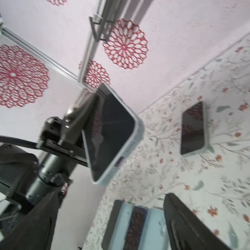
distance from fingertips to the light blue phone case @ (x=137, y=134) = 2.0 inches
